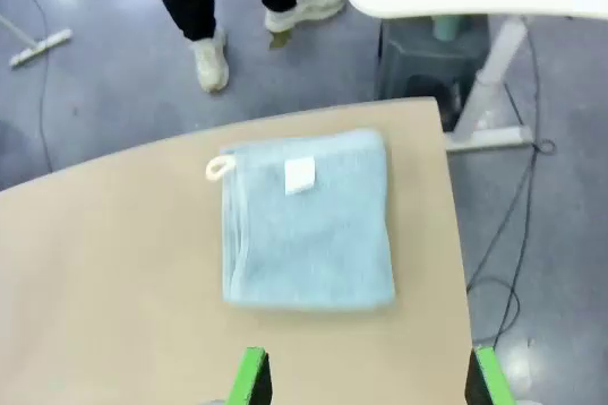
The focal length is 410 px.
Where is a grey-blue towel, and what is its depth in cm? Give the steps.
Position in the image: (308, 218)
Endpoints: (299, 138), (310, 310)
Apparent span = √((310 − 299)² + (310 − 138)²) = 172 px
Actual span ≈ 17.7 cm
Distance = focal length × actual span / apparent span = 410 × 17.7 / 172 = 42.2 cm
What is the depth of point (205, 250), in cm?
42.8
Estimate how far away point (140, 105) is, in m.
1.43
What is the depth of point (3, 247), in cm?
45.2
